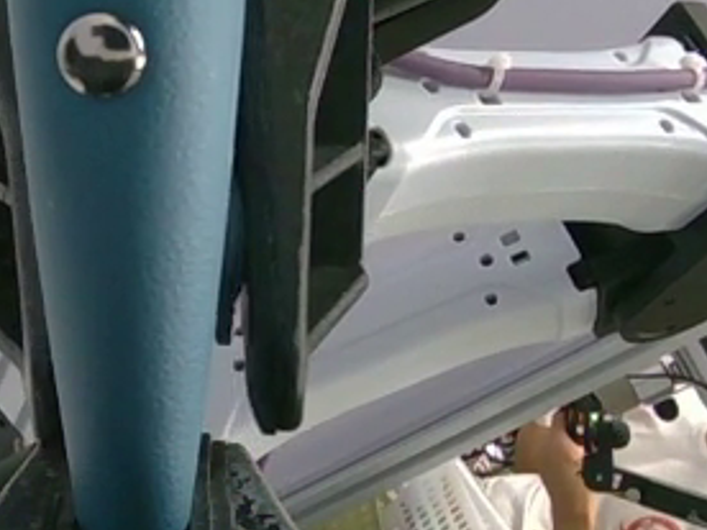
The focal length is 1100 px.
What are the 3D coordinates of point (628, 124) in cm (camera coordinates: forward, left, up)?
(42.4, -9.6, 5.0)

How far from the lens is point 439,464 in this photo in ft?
3.216

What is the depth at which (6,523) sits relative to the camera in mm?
101

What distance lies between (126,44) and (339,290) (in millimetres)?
113

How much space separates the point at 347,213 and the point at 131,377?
0.104 metres

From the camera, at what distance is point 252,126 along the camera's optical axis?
14.9 centimetres

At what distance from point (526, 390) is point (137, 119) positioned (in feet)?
2.588

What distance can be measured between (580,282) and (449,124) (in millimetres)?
153

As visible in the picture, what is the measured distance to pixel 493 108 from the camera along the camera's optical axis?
1.286 ft

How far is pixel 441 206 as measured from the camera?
0.388 metres

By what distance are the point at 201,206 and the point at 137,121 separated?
0.010 metres

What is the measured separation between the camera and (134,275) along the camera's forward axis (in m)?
0.094

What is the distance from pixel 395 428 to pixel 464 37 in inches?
12.09

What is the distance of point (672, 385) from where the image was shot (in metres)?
1.128

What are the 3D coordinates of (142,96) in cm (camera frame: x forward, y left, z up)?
(8.7, 1.7, 1.3)

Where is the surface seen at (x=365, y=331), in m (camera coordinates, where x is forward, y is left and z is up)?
(0.514, -0.003, -0.031)

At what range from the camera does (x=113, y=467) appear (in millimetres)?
104

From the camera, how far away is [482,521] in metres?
0.925
